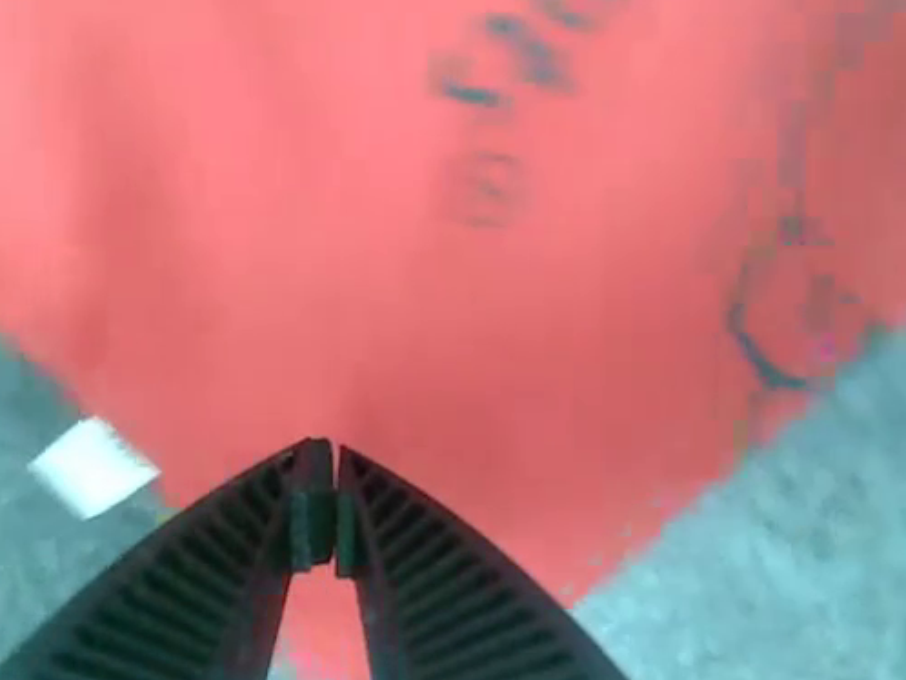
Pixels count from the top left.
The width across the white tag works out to 0.7 in.
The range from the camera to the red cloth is 5.7 in.
